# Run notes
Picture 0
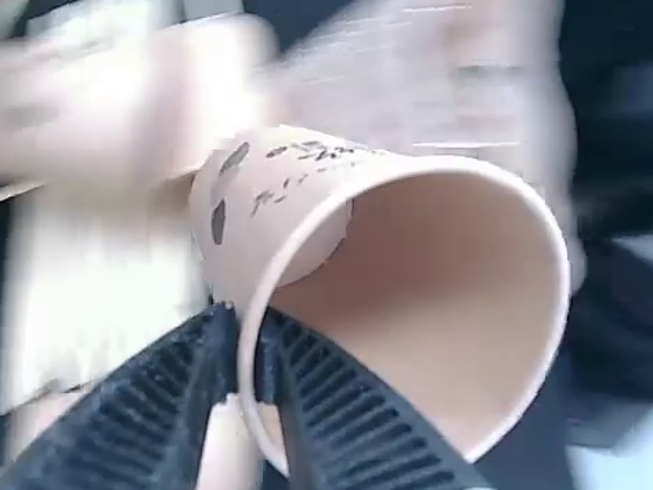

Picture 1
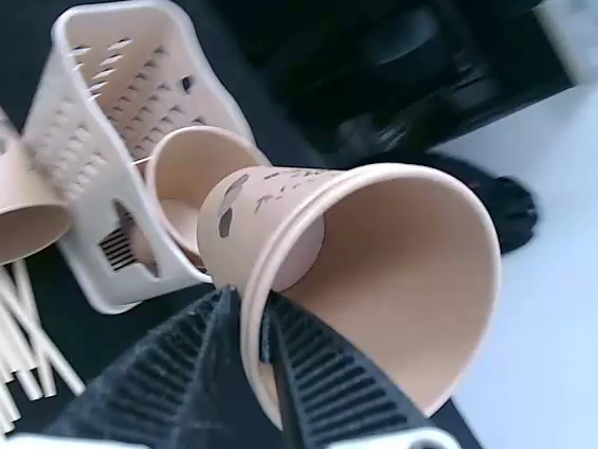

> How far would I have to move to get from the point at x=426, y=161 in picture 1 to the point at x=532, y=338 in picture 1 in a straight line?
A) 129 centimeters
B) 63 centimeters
B
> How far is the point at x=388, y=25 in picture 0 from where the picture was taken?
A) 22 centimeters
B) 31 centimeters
B
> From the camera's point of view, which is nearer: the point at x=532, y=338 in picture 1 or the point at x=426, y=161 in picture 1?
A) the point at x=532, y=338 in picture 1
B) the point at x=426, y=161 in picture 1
A
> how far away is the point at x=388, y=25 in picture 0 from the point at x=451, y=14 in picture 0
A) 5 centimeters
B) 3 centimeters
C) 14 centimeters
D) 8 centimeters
B
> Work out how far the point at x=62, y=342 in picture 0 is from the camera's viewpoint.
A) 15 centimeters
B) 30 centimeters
B
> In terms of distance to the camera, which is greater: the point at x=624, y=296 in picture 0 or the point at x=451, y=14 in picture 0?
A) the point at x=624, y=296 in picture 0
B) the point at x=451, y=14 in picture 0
A
